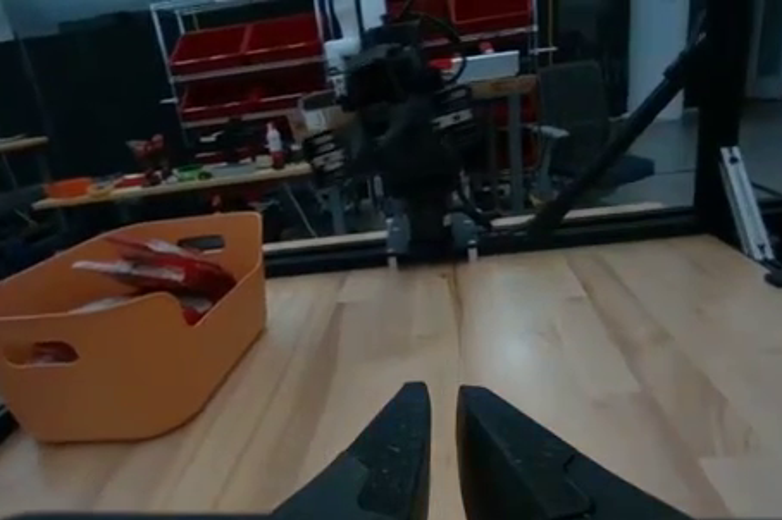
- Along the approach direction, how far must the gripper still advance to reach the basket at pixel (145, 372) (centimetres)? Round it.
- about 29 cm
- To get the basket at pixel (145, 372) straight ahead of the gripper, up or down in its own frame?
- down
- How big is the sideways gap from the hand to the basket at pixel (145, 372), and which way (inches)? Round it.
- left: 8 in
